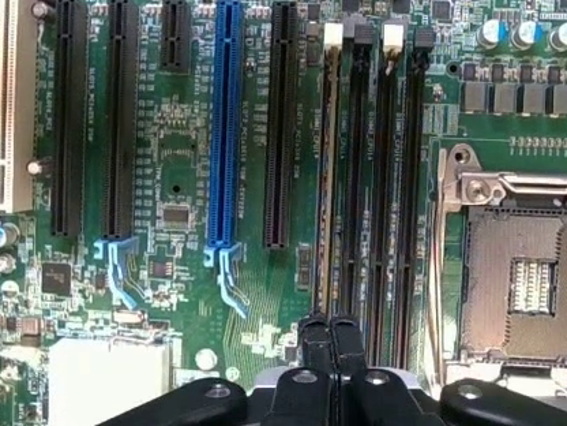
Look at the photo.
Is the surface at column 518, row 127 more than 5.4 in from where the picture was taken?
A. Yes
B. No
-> A
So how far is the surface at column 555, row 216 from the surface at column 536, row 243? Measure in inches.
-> 0.5 in
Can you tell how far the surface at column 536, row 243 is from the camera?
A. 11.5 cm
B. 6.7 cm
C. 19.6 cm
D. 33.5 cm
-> C
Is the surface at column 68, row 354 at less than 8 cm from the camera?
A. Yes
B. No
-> B
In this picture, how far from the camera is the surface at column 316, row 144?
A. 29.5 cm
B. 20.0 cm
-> B
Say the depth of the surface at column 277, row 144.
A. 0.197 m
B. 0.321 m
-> A
